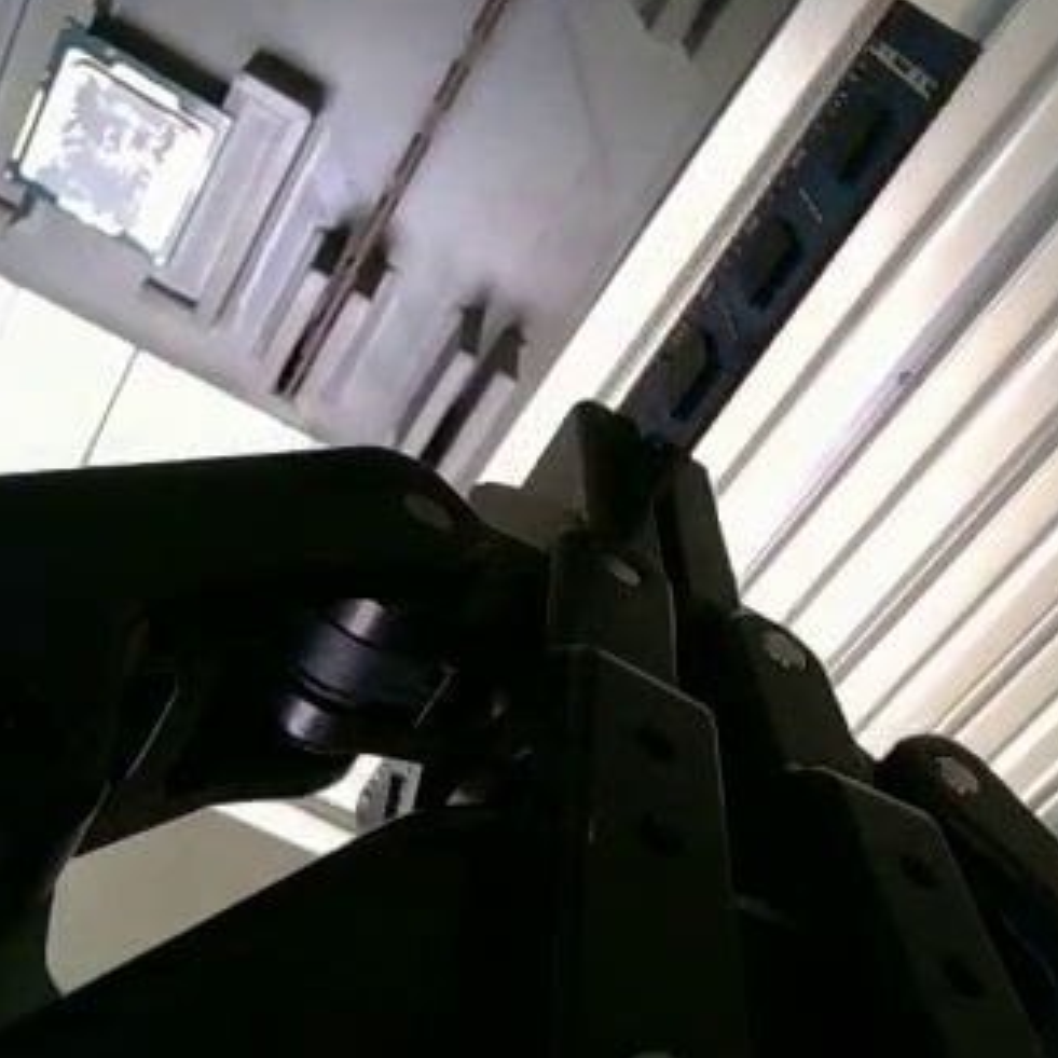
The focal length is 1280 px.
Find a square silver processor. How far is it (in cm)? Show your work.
Position in the image: (121, 143)
Edges: (34, 103), (202, 194)
Apparent size = √((202 − 34)² + (194 − 103)²) = 191 px
Physical size ≈ 3.8 cm
Depth = focal length × physical size ÷ apparent size = 1280 × 3.8 ÷ 191 = 25.5 cm
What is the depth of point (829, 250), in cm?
13.9
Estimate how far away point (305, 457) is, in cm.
10.9
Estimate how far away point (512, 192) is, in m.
0.283
